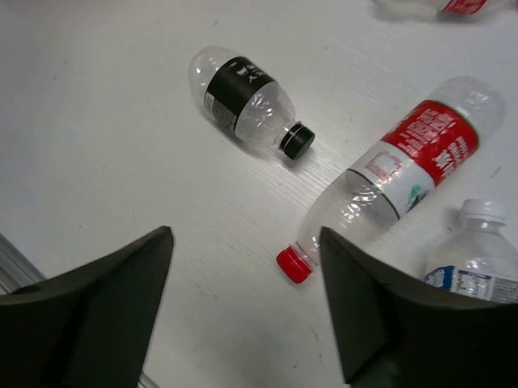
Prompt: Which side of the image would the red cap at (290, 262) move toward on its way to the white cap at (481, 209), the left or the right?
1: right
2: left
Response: 1

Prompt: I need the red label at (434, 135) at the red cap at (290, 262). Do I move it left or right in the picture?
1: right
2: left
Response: 2

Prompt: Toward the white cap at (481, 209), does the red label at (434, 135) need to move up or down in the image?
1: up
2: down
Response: 2

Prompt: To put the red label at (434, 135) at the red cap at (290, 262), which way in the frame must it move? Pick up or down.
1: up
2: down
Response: 2

